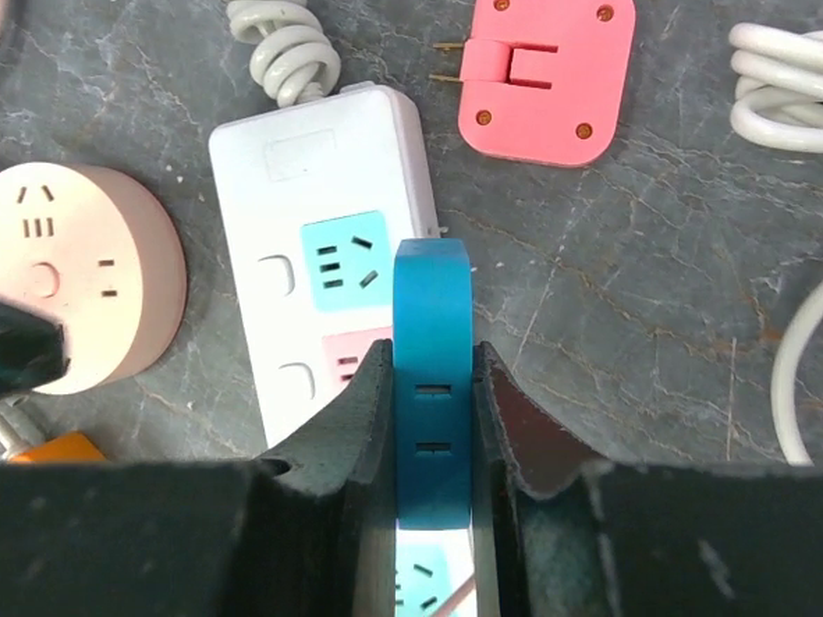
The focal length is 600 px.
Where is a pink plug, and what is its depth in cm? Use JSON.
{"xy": [546, 67], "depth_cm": 21.0}
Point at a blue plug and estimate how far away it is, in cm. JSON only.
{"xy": [432, 295], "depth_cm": 12.2}
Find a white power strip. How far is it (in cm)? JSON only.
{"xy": [316, 159], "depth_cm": 22.0}
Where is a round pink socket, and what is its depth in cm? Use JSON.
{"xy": [66, 276], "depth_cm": 25.3}
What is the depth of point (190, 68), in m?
0.262
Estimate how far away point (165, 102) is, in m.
0.266
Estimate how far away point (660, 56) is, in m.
0.217
